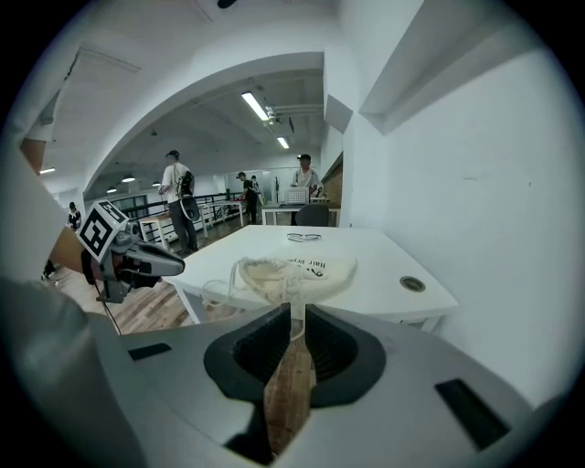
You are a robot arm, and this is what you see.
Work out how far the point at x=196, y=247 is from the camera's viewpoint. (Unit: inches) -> 100.4 in.
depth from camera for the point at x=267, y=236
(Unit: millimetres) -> 677 mm.
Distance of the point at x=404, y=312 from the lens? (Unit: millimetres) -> 220 mm.
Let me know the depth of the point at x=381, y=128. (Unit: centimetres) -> 65.1 cm.
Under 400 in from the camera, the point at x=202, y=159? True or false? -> True.
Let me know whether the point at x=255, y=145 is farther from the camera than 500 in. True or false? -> False.
